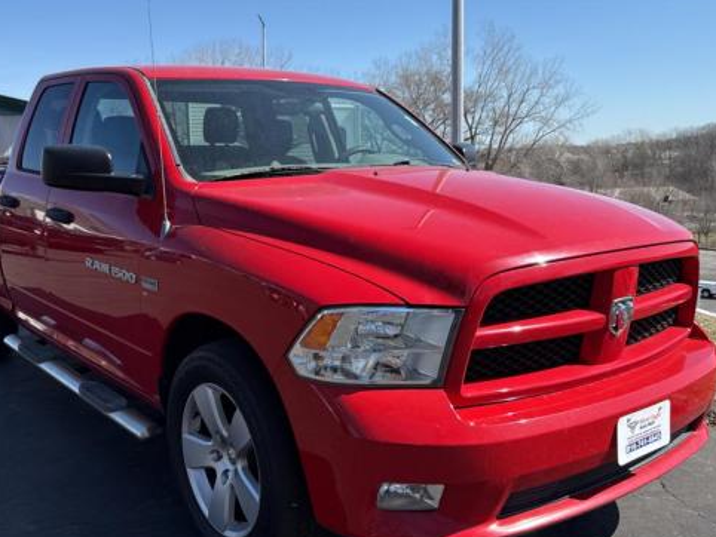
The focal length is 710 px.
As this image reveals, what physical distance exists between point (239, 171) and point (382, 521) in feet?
5.45

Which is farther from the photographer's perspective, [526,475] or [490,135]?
[490,135]

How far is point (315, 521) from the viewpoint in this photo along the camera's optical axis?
2332 mm

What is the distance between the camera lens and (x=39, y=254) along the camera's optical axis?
3893 mm

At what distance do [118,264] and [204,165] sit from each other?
590 millimetres

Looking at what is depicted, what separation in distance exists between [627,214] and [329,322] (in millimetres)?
1337

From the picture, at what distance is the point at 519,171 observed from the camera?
35.2 metres

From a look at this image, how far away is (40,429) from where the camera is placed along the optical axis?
4078mm

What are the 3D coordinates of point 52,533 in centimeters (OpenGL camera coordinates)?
(-128, -111, -294)

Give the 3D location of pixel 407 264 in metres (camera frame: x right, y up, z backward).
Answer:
(0.15, 0.01, -2.16)

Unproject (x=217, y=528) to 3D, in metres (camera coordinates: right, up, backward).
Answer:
(-0.53, -0.99, -2.68)

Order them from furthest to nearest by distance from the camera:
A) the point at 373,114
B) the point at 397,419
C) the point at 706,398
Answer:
the point at 373,114 > the point at 706,398 > the point at 397,419

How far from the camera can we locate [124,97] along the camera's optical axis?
3.40 m

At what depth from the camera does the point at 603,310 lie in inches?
92.7

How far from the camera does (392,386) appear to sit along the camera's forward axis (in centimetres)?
208

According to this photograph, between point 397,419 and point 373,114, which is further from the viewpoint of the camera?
point 373,114

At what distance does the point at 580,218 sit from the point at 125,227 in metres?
1.87

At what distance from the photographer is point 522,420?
6.91ft

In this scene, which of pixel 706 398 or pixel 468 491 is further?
pixel 706 398

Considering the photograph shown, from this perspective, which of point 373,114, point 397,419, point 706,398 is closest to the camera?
point 397,419

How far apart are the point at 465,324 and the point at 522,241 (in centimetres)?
38

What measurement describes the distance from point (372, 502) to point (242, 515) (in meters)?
0.77

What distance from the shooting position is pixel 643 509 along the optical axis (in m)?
3.20
